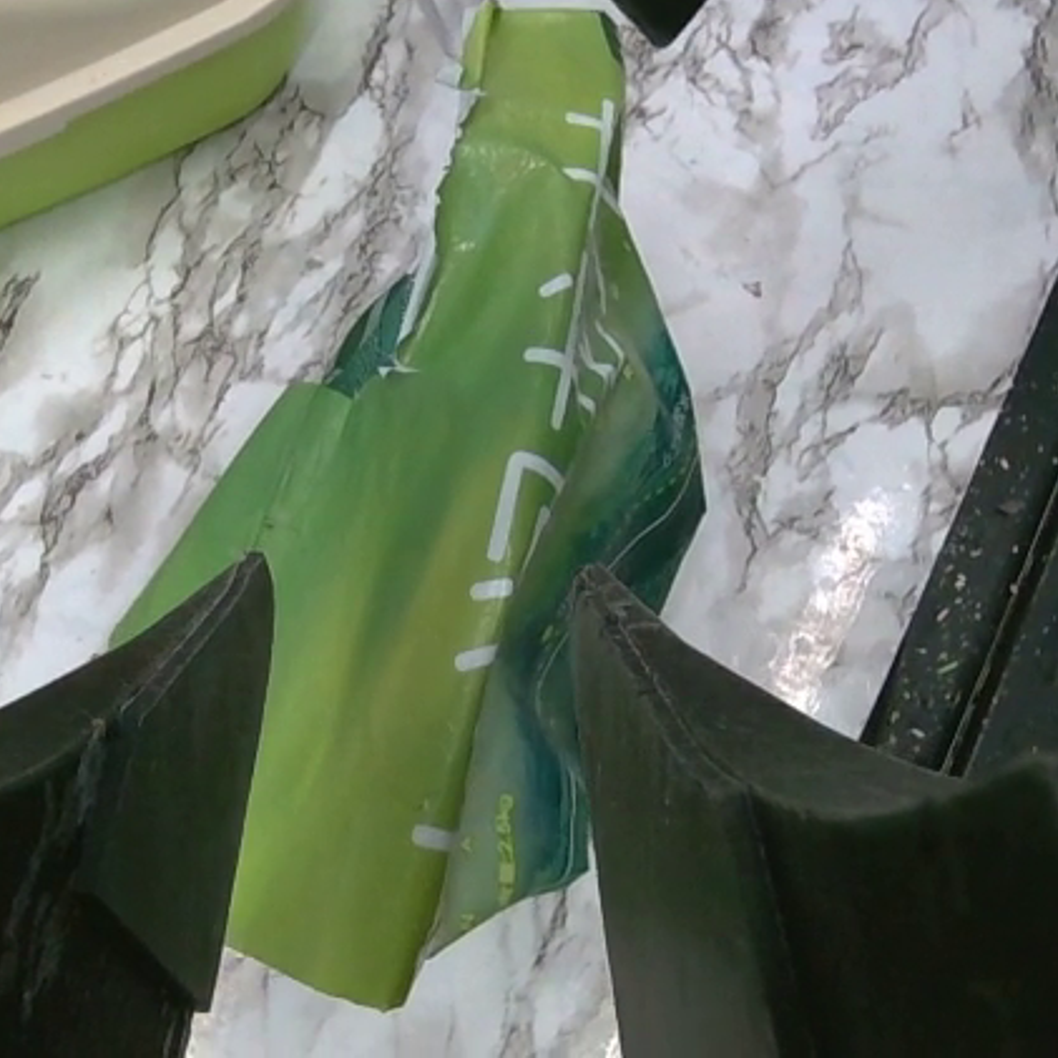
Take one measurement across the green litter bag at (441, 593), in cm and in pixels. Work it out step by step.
True size: about 17.7 cm
Edge pixels: (236, 945), (637, 259)
Apparent size = sqrt((637 - 236)^2 + (945 - 259)^2) = 795 px
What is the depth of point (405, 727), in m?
0.171
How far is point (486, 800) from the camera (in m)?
0.202
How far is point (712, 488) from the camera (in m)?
0.384
